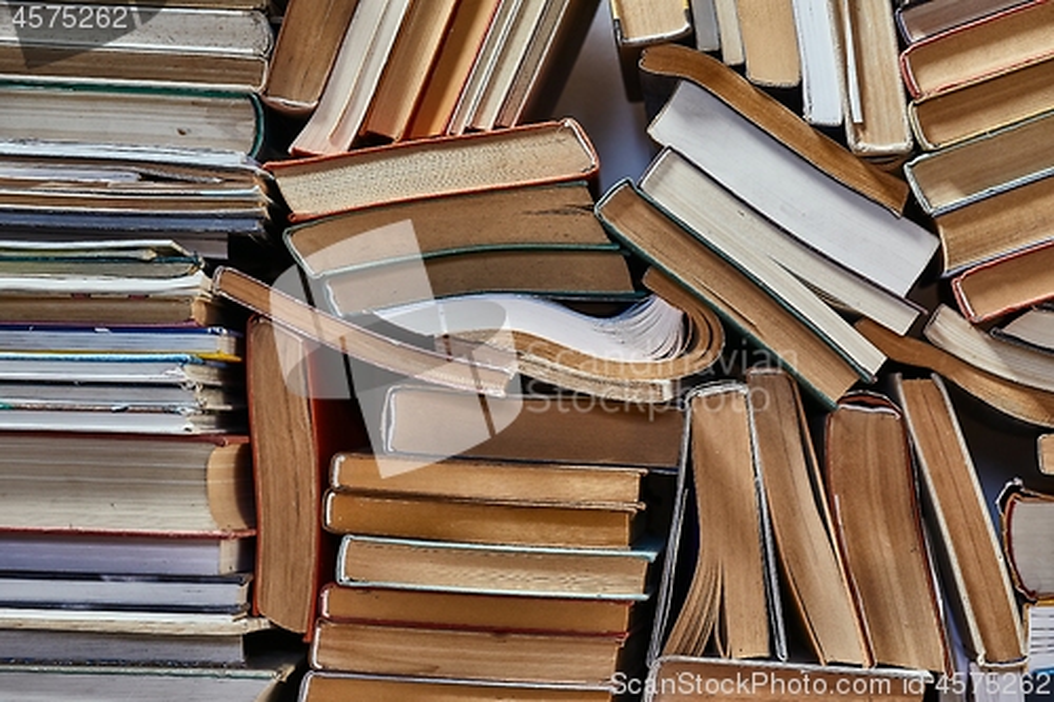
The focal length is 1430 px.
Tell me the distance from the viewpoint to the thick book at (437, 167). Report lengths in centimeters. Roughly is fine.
about 91 cm
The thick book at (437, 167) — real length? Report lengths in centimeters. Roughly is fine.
about 20 cm
